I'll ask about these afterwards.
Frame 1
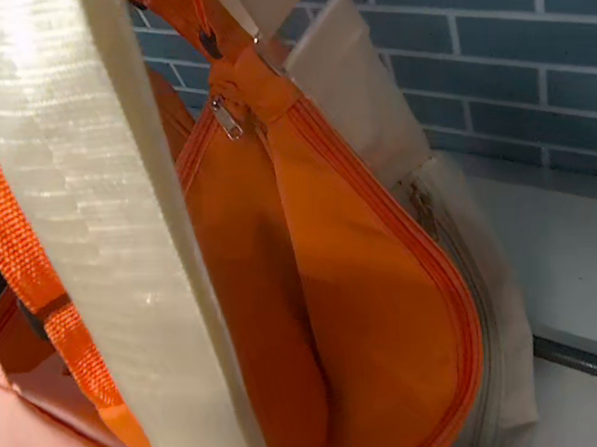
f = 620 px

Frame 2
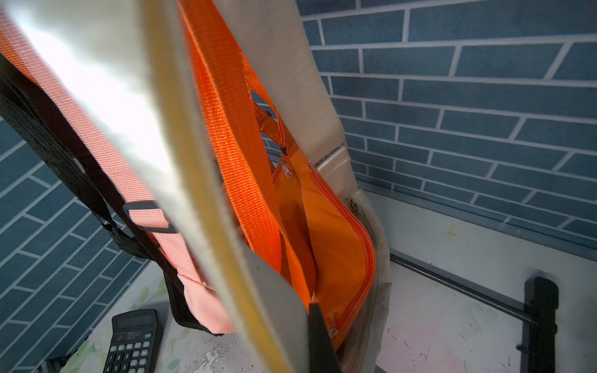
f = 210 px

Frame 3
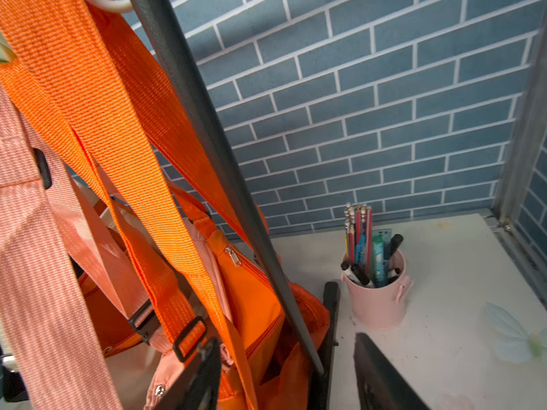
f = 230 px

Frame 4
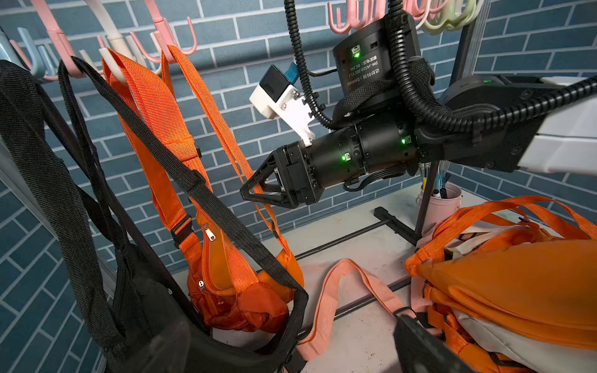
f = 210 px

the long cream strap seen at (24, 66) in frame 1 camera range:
9.0 centimeters
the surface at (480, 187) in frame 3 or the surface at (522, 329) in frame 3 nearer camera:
the surface at (522, 329) in frame 3
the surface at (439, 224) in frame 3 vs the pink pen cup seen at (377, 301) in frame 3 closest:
the pink pen cup seen at (377, 301) in frame 3
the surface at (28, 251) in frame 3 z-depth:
15.3 centimeters
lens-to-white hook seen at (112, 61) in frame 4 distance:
21.4 centimeters
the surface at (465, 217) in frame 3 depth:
49.2 centimeters
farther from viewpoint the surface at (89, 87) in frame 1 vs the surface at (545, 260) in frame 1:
the surface at (545, 260) in frame 1
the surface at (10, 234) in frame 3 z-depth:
15.0 centimeters
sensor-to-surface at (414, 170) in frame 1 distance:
32.4 centimeters
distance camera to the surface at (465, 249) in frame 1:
34.9 centimeters
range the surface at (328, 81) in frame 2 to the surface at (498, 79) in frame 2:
23.9 centimeters
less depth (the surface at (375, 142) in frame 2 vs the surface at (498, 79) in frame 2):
the surface at (498, 79) in frame 2
